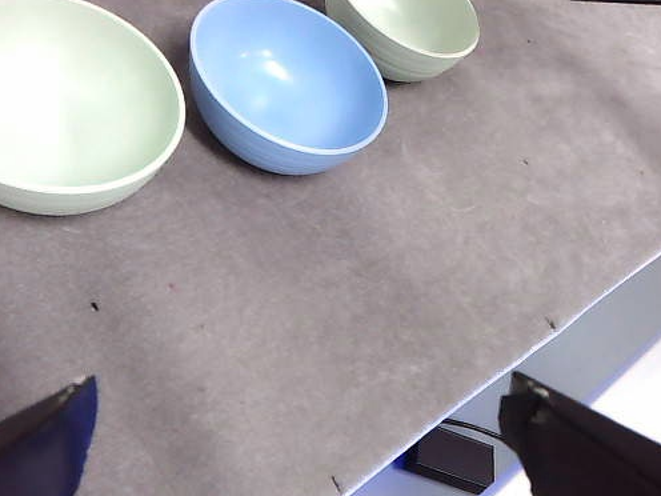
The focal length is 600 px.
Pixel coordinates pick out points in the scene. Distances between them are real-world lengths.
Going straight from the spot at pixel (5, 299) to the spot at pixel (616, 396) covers 502 mm.
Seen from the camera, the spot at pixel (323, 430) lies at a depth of 332 mm.
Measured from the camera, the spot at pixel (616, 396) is 553 mm away.
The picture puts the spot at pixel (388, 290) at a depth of 406 mm.
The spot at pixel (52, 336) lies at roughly 296 mm from the camera.
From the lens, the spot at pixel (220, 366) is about 326 mm away.
